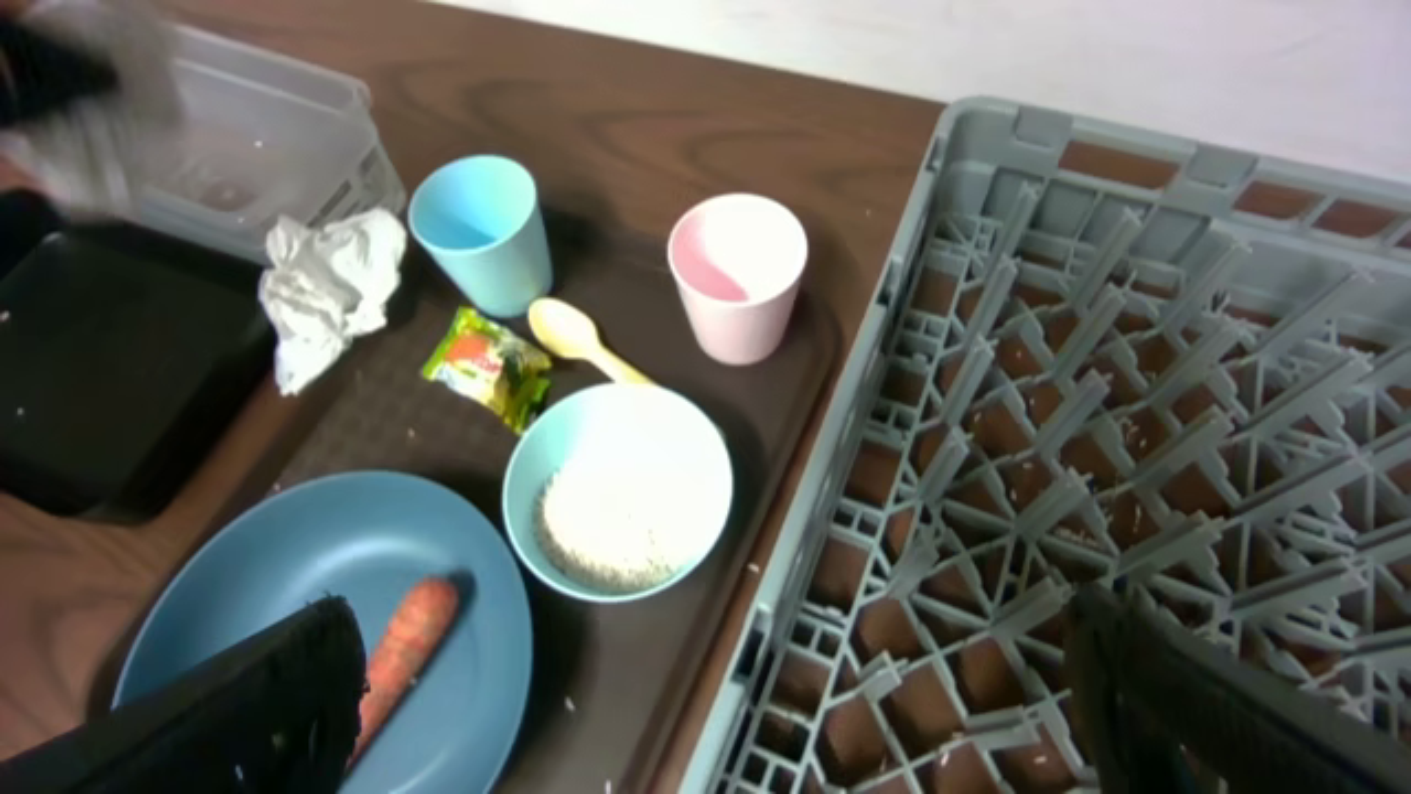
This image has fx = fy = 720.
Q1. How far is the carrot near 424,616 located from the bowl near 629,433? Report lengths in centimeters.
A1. 14.5cm

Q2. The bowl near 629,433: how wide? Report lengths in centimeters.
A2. 12.1cm

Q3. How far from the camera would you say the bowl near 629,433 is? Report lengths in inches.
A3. 16.3in

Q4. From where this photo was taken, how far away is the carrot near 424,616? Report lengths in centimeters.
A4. 36.8cm

